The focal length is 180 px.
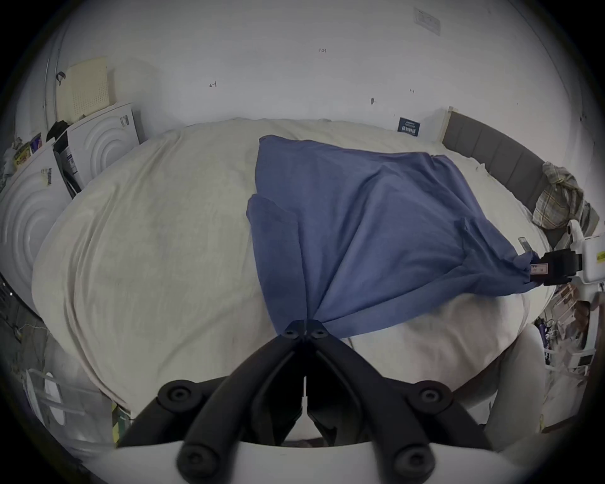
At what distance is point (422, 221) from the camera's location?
0.792ft

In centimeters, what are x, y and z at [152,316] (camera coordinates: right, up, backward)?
(-15.6, -7.7, -13.3)

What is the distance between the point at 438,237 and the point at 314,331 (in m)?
0.25

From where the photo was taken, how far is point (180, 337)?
0.13m

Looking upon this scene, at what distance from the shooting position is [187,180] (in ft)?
0.99

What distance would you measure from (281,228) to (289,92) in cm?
104.1

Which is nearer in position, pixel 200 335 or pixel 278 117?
pixel 200 335

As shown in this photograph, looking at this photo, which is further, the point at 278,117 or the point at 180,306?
the point at 278,117

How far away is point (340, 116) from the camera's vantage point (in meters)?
0.92

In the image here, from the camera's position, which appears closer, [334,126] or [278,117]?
[334,126]

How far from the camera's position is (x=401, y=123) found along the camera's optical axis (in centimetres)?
92.4

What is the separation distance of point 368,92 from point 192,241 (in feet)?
4.00

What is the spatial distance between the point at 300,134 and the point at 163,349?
2.131 ft

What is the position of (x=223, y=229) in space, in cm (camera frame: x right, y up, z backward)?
(-10.3, 1.7, -21.8)

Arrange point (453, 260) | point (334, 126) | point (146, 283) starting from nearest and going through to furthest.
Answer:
point (146, 283) → point (453, 260) → point (334, 126)

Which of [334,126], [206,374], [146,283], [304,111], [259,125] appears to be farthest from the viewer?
[304,111]

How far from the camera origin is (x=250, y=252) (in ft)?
0.65

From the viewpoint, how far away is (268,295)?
0.16m

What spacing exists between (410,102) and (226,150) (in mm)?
1209

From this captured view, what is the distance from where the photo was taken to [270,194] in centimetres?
25.8

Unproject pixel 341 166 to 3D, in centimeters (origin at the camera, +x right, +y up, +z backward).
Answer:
(7.5, 14.7, -32.3)

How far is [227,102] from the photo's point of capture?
807 millimetres

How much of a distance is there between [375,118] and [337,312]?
123.1 centimetres
